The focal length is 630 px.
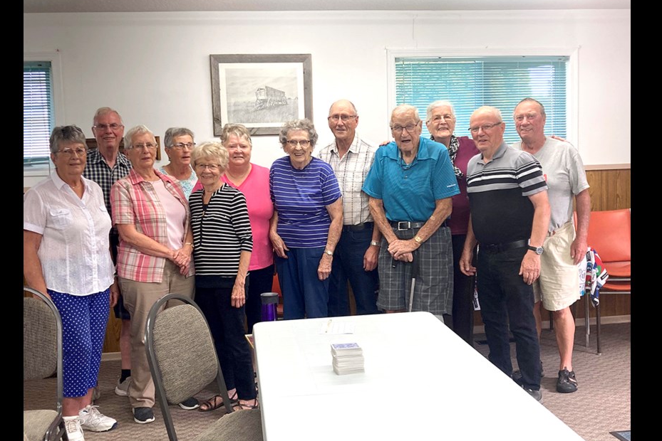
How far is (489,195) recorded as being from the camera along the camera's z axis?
10.6 ft

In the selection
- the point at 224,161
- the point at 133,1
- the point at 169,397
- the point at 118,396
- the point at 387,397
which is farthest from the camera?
the point at 133,1

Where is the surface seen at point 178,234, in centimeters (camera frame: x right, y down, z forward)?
(-76, 7, 315)

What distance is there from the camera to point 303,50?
5138 millimetres

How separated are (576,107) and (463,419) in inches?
181

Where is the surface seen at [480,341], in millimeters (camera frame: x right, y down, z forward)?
(1063, 858, 4488)

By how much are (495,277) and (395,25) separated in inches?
106

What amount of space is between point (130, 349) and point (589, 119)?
13.7 ft

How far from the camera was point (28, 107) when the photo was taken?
4992 millimetres

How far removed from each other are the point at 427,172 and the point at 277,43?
2.35m

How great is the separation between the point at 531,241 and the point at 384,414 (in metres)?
1.99

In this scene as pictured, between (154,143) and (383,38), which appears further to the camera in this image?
(383,38)

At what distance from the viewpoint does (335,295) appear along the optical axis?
3602 mm

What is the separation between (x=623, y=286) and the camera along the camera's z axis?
428 cm

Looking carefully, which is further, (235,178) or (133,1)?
(133,1)

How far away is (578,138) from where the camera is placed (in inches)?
214

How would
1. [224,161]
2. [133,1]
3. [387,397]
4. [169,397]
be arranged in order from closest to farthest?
[387,397], [169,397], [224,161], [133,1]

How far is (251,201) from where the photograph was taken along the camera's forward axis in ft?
11.1

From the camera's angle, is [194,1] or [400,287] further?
[194,1]

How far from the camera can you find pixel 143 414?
128 inches

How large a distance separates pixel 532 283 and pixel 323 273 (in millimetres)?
1110

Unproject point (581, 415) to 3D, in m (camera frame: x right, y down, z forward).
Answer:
(1.26, 0.98, 3.18)

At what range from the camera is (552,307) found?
349cm
